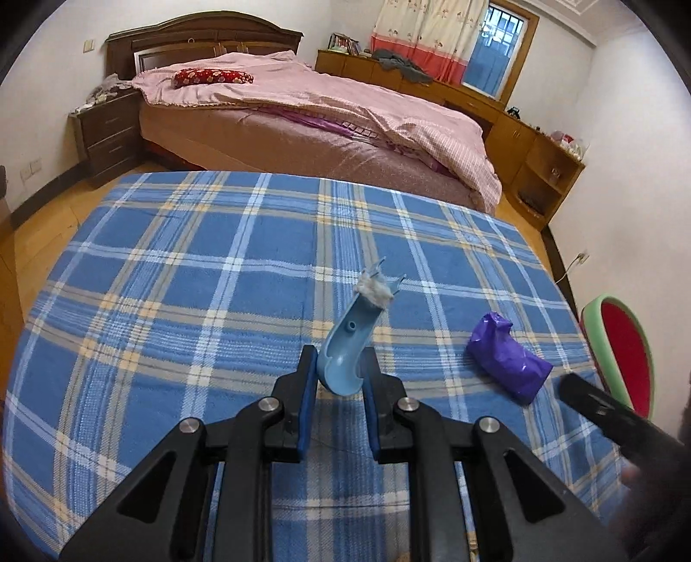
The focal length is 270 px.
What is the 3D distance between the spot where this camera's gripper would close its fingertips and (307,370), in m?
0.03

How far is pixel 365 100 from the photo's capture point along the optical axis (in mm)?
1028

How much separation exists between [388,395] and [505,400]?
12.5cm

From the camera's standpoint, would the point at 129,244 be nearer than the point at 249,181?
Yes

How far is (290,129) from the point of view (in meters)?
0.75

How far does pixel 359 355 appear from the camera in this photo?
117 millimetres

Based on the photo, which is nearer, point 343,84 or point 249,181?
point 249,181

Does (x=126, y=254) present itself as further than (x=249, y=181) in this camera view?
No

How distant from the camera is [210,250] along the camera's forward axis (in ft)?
0.59

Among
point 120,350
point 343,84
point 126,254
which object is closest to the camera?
point 120,350

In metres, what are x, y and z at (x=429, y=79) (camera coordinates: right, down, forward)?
(0.951, -2.248, 2.142)

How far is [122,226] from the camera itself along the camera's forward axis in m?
0.17

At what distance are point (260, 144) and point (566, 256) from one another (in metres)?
1.96

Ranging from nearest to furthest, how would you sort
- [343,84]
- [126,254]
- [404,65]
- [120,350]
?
[120,350] < [126,254] < [343,84] < [404,65]

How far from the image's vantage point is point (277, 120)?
2.512 feet

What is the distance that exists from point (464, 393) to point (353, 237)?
15.1 cm

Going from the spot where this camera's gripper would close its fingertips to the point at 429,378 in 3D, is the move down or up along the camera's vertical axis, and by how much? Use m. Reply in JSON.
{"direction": "down", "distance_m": 0.023}

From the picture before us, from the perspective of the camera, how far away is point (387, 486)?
4.11 inches

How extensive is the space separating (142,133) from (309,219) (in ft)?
5.26

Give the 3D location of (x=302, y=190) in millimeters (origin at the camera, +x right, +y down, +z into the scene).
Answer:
(-41, -97, 258)

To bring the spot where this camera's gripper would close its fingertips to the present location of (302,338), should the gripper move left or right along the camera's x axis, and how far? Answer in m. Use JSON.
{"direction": "left", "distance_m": 0.023}

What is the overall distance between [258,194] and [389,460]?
0.24m

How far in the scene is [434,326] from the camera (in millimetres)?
180

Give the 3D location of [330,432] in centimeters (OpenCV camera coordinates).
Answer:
(-0.6, 7.4, 11.9)

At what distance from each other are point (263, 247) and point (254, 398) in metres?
0.11

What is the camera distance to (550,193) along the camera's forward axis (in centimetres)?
180.7

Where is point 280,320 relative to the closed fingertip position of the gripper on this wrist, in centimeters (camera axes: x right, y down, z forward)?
(-3.7, -1.4, 2.6)
